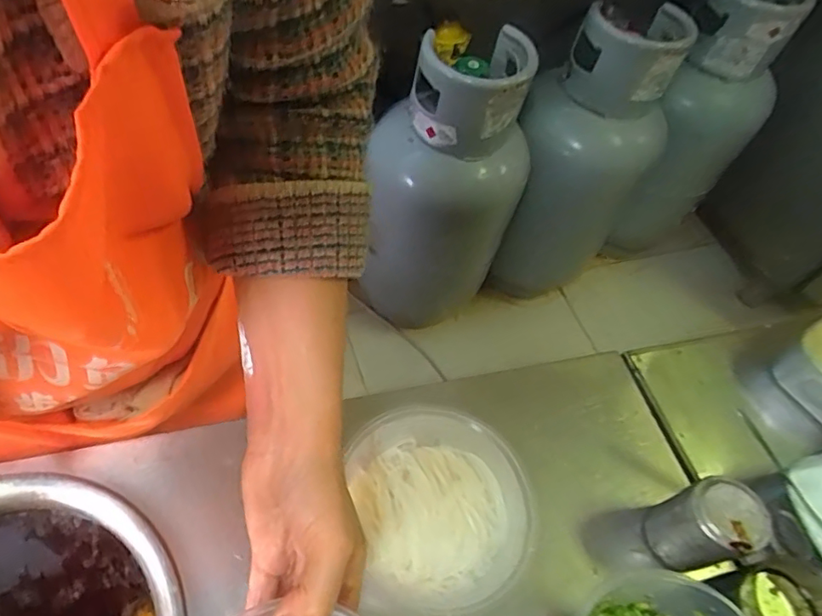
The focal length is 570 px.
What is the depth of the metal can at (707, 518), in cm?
44.1
